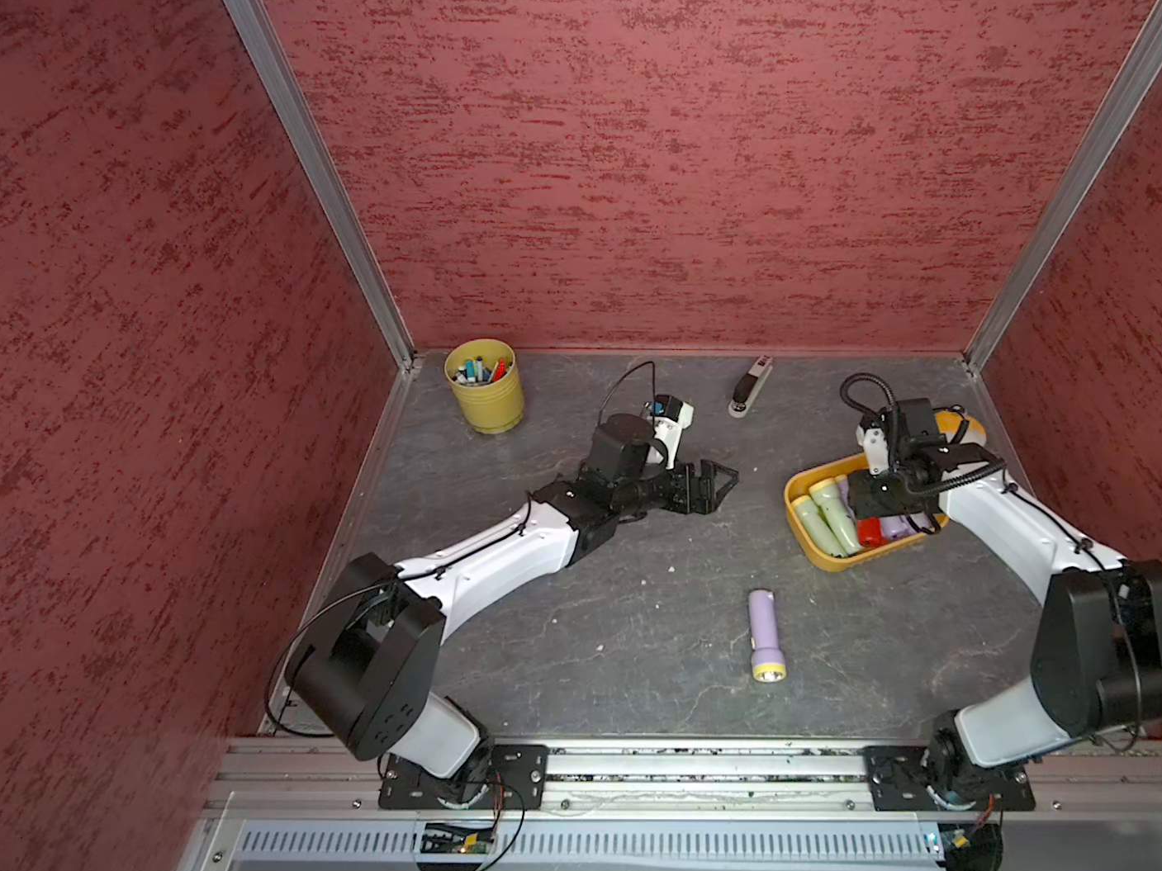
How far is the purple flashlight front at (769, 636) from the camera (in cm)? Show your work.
True size ≈ 12.4 cm
Opposite edges: (769, 590), (769, 682)
Size in the image = 682 − 590 = 92 px
Focal length ≈ 600 px
Depth = focal length × true size / size in the image = 600 × 12.4 / 92 = 80.9 cm
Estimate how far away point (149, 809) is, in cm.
65.8
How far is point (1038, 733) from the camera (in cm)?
53.9
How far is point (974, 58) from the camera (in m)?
0.828
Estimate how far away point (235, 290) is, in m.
0.780
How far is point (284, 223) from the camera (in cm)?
88.5
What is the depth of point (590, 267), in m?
1.096
